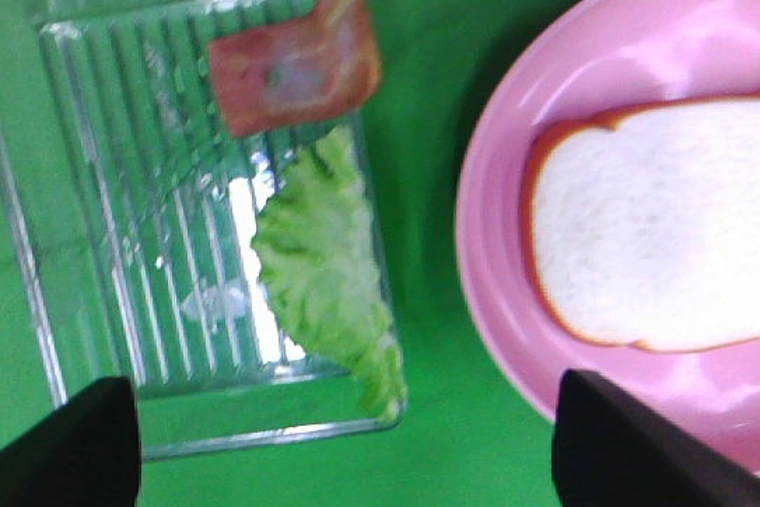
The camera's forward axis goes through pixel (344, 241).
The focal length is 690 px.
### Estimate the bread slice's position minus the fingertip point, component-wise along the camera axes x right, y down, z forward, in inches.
(4.8, -1.8, 5.8)

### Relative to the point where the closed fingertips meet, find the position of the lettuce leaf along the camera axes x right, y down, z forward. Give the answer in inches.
(-0.4, -0.7, 7.0)

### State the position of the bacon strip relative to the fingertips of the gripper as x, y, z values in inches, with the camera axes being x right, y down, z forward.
(-0.6, -4.0, 6.4)

